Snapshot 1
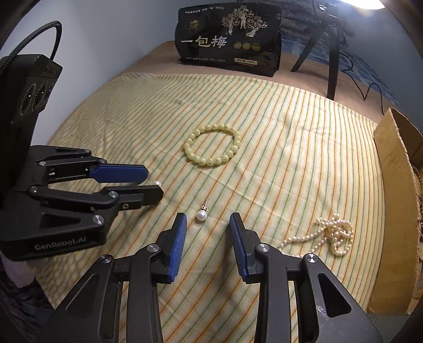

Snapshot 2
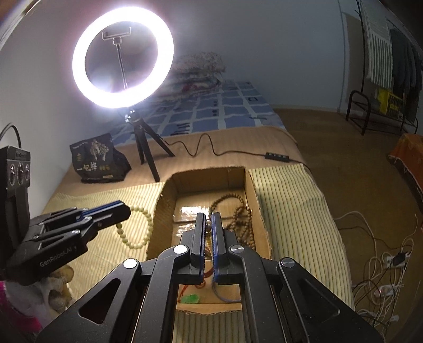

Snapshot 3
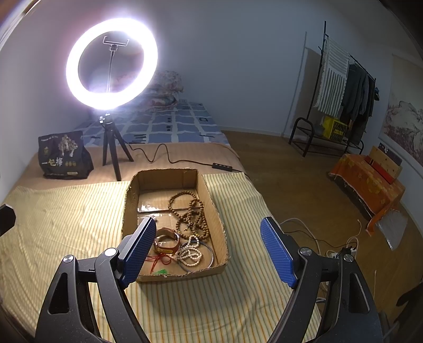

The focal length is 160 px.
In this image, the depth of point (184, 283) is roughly 238 millimeters.
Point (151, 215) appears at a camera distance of 348 millimeters.
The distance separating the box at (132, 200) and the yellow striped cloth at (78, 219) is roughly 159 millimeters.
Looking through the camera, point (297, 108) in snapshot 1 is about 190 millimeters away.
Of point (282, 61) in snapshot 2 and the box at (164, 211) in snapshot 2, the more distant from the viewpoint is point (282, 61) in snapshot 2.
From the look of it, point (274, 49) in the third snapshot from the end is 210 millimeters from the camera.
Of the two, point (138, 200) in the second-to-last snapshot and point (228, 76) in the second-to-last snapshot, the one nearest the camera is point (138, 200) in the second-to-last snapshot.
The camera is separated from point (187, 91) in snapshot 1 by 238 millimeters.
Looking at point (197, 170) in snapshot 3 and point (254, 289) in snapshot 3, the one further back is point (197, 170) in snapshot 3.
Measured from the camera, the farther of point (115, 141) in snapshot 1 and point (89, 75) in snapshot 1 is point (89, 75) in snapshot 1.
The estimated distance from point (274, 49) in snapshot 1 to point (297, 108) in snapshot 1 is 134 millimeters.
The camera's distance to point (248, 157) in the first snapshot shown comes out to 156 millimeters.
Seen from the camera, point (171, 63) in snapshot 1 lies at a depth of 330 millimeters.
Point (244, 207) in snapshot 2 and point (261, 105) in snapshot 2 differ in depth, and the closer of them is point (244, 207) in snapshot 2.
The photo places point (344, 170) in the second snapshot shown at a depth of 761 millimeters.
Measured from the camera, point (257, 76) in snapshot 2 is 1314 millimeters away.
